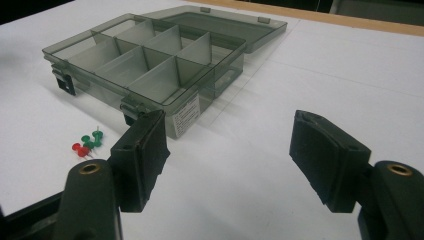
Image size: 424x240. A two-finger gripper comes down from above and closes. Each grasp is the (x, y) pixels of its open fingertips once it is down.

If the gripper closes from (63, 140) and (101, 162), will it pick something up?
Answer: Yes

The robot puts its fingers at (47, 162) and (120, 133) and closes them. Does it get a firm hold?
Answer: No

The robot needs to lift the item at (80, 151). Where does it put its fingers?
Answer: [[71, 163], [106, 128]]

